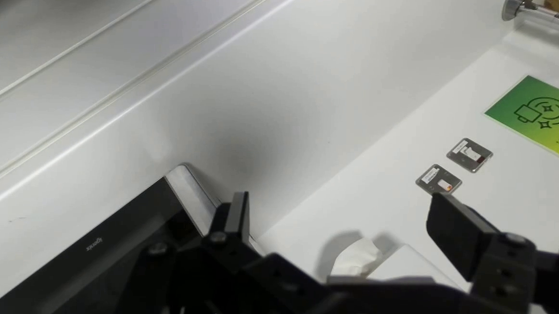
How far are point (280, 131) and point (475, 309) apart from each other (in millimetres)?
637

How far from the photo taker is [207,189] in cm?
67.3

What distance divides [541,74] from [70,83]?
121.5 centimetres

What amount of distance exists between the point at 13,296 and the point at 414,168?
3.046 ft

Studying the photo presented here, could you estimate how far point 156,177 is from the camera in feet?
1.935

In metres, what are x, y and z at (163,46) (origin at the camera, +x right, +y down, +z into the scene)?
(-0.184, -0.175, 0.564)

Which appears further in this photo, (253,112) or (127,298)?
(253,112)

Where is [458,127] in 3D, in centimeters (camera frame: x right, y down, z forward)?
(51.7, -8.6, 102.4)

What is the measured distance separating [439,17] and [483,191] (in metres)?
0.453

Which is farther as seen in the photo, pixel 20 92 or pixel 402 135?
pixel 402 135

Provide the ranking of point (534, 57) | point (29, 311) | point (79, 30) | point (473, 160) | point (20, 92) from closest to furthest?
point (29, 311) < point (20, 92) < point (79, 30) < point (473, 160) < point (534, 57)

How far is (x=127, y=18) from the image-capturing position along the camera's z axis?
64.8 centimetres

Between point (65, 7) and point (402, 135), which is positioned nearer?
point (65, 7)

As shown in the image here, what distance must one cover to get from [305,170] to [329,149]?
8.0cm

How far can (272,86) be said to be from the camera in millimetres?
632

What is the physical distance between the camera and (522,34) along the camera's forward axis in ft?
3.728

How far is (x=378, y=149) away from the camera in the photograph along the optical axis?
1030 mm

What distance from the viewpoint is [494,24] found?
1017 millimetres

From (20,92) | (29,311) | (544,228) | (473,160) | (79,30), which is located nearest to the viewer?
(29,311)

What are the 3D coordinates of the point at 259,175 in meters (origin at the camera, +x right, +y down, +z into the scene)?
(-0.043, 0.040, 0.760)

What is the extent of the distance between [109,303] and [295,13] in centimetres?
52.9

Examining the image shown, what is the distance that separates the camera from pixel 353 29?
0.674 m

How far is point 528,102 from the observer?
1016 mm
